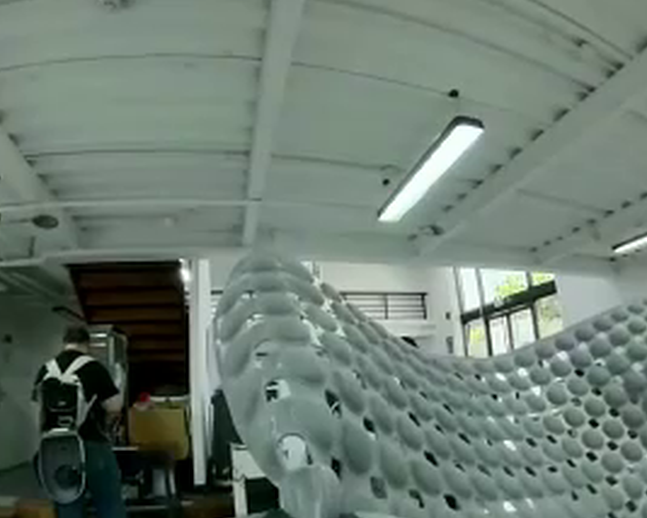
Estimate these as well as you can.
(1) Between the spot at pixel (x=23, y=461) and the spot at pixel (x=56, y=177), which is further from where the shot was taken?
Solution: The spot at pixel (x=23, y=461).
(2) Figure out whether the spot at pixel (x=141, y=412) or the spot at pixel (x=466, y=37) is nearer the camera.
Solution: The spot at pixel (x=466, y=37).
(3) distance from camera to the spot at pixel (x=471, y=110)? A rough figure will do.
Solution: 214 cm.
